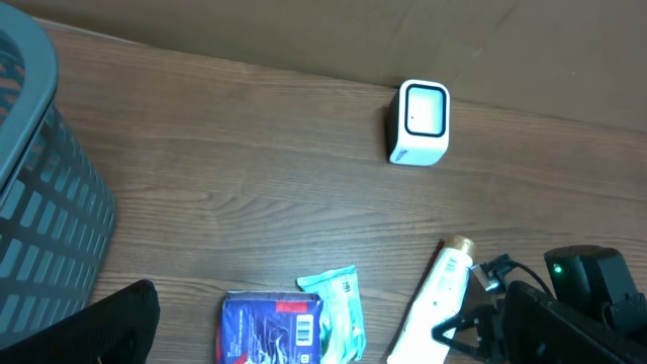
| the grey basket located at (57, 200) horizontal side vs hand | left |
| TCP to the grey basket along tool axis | 17.8 centimetres |
